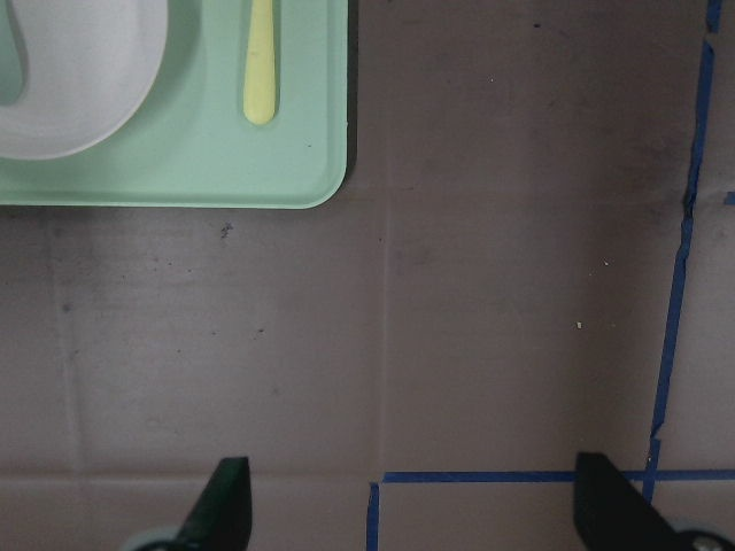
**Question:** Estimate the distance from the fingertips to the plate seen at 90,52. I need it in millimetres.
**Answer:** around 365 mm

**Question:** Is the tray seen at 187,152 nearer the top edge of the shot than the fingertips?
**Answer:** yes

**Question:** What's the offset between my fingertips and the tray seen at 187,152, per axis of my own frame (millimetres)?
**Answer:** 147 mm left, 125 mm up, 241 mm forward

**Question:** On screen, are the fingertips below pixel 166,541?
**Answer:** no

